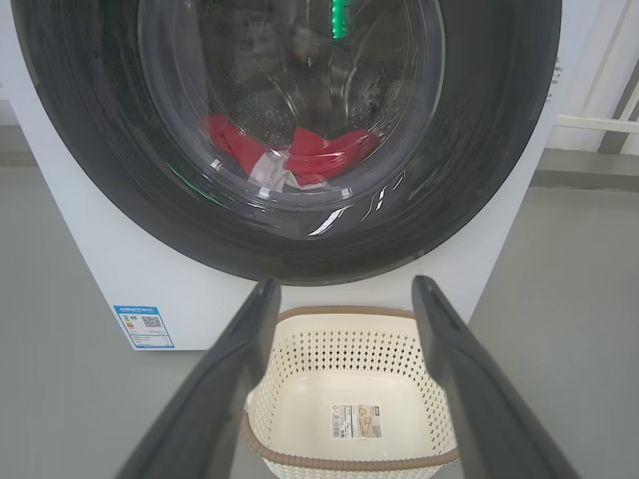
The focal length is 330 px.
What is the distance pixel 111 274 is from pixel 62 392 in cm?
25.2

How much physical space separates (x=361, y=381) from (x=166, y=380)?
342mm

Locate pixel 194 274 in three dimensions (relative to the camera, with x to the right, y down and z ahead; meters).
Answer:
(-0.181, 0.053, 0.492)

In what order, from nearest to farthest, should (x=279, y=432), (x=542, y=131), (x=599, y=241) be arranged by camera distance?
(x=542, y=131)
(x=279, y=432)
(x=599, y=241)

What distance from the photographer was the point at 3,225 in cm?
95.2

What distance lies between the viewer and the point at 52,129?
373mm

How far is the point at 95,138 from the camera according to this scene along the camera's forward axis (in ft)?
1.150

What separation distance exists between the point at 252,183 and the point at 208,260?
114mm

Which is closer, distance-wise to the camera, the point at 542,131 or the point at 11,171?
the point at 542,131

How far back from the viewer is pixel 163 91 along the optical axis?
14.74 inches

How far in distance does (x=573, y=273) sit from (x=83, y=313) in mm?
1178

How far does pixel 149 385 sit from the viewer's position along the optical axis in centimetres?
56.9

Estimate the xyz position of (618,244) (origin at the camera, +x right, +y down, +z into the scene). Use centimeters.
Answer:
(93.3, 1.2, 94.1)

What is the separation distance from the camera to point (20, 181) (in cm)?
116.1

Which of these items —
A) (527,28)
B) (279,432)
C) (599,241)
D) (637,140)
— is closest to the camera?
(527,28)

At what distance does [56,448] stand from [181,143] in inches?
19.18

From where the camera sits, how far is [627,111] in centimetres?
122.3

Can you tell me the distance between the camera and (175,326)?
0.560m

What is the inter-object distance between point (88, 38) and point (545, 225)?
47.17 inches

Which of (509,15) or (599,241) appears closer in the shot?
(509,15)

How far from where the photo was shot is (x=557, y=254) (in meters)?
0.896

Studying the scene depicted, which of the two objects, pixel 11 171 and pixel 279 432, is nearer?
pixel 279 432

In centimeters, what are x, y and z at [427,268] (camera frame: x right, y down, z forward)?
(16.2, 4.5, 48.1)
